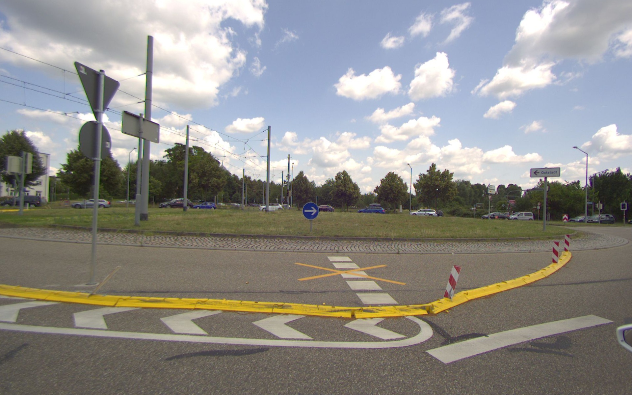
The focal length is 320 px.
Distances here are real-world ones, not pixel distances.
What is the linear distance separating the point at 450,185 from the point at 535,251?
196 feet

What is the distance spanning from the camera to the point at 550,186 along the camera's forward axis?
65085 mm

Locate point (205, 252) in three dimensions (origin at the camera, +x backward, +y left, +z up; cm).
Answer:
(-761, 265, -119)

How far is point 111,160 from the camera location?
55243mm

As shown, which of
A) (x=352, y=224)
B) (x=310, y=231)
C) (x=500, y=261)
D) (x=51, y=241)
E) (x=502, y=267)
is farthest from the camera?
(x=352, y=224)

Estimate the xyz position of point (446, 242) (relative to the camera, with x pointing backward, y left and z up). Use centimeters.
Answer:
(-984, -389, -125)

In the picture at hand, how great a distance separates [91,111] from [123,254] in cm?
323

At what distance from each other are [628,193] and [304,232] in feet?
296

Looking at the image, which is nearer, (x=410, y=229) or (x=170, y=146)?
(x=410, y=229)

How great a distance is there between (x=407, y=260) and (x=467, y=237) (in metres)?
5.40

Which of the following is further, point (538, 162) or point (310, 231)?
point (538, 162)

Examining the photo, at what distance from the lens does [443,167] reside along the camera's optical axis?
213 ft

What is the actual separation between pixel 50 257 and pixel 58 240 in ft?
8.94

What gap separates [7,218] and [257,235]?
12531mm

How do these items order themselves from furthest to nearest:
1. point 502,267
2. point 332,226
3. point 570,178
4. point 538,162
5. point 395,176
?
point 395,176
point 570,178
point 538,162
point 332,226
point 502,267

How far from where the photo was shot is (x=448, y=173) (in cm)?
6411

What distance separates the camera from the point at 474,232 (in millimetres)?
12119

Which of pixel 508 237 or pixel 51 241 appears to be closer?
pixel 51 241

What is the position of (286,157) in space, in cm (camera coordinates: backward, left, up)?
(-5089, 493, 641)

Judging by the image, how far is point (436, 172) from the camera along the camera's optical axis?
6576 centimetres

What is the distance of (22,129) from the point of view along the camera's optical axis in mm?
54426

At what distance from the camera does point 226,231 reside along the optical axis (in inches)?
409

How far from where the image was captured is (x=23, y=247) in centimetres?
754
